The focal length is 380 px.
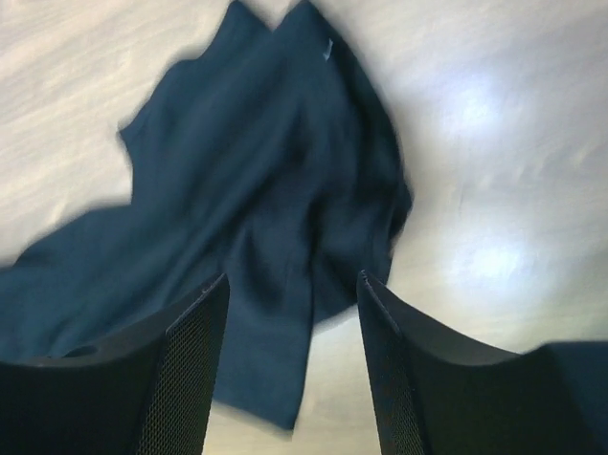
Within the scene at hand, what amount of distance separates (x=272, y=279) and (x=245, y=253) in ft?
0.093

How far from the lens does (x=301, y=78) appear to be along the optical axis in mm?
243

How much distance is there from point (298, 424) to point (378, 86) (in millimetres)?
276

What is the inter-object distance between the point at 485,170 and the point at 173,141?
0.708 feet

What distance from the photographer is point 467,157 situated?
23.2 cm

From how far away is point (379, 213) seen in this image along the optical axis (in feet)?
0.818

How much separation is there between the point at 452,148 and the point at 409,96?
0.042m

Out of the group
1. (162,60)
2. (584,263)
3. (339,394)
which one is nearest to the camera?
(584,263)

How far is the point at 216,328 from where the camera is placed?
12.9cm

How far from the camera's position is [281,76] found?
0.804 feet

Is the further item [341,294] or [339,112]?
[341,294]

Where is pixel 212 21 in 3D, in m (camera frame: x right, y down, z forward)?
(-0.062, -0.139, 0.253)

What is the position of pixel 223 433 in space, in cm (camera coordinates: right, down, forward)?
(-7.4, 19.1, 34.4)

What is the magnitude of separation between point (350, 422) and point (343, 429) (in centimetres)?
1.1

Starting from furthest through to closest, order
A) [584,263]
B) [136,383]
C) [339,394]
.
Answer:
[339,394] → [584,263] → [136,383]

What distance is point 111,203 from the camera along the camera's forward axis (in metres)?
0.312

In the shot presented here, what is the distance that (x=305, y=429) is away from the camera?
317 millimetres

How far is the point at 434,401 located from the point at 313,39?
0.227m

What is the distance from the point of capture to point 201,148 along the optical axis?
27.0cm

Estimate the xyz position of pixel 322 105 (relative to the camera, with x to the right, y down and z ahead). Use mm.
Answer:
(12, -79, 243)

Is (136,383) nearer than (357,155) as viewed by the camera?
Yes

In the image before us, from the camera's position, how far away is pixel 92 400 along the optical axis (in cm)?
5.7
